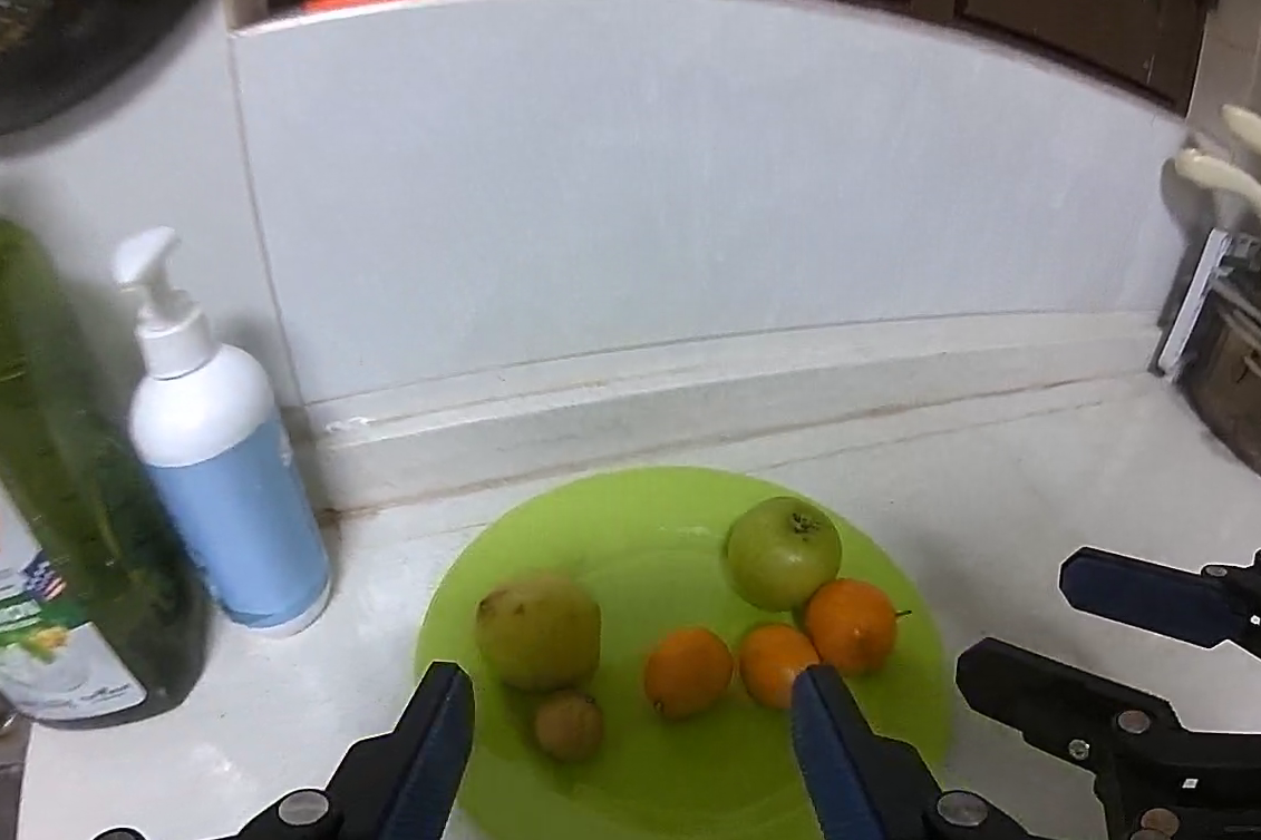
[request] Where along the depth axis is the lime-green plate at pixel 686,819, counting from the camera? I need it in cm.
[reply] Roughly 23.1 centimetres.
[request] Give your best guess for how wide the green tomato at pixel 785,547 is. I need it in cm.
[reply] I'd say 4.9 centimetres.
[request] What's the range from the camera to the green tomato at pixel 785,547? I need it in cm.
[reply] About 27.8 centimetres from the camera.
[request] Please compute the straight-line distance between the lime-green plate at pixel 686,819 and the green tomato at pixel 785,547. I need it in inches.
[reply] Best guess: 4.6 inches.
